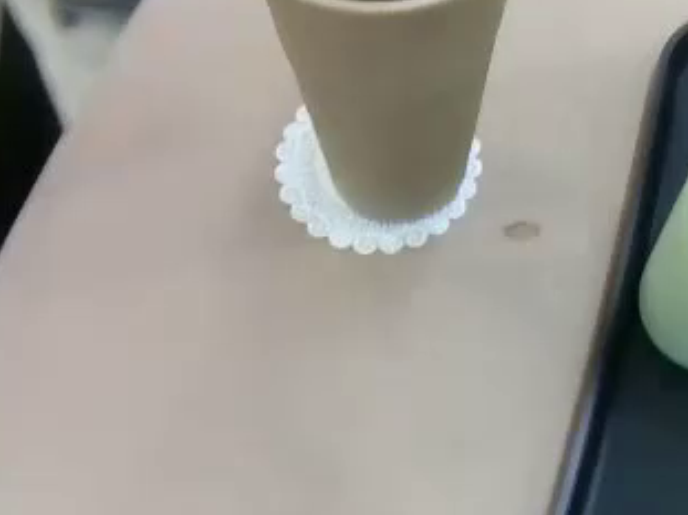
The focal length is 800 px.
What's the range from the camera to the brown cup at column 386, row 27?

The camera is separated from the brown cup at column 386, row 27 by 22.0 centimetres.

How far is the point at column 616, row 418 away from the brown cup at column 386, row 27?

The point at column 616, row 418 and the brown cup at column 386, row 27 are 19.1 centimetres apart.

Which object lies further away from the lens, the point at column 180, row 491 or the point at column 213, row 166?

Given the point at column 180, row 491 and the point at column 213, row 166, the farther one from the lens is the point at column 213, row 166.

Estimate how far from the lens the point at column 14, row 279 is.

The camera is separated from the point at column 14, row 279 by 36.6 centimetres.

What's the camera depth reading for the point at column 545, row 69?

The range from the camera to the point at column 545, row 69 is 39.1 centimetres.

